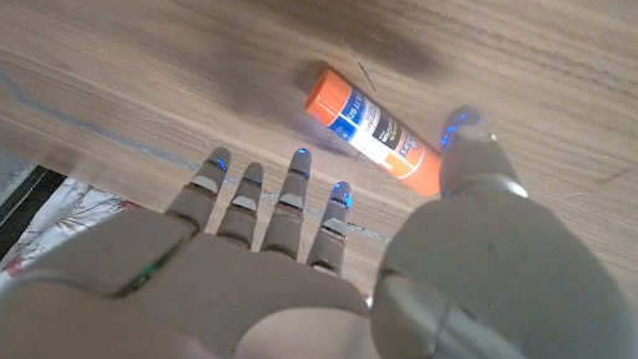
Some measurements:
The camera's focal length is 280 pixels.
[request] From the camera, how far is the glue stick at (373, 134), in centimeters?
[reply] around 16.7 centimeters
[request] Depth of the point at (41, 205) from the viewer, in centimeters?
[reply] around 52.5 centimeters
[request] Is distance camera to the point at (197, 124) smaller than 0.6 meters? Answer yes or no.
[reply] yes
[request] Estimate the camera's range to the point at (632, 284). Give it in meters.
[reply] around 0.261 meters
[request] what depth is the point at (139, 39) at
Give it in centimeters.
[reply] around 19.3 centimeters
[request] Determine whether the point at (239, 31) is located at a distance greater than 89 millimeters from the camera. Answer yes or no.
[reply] yes
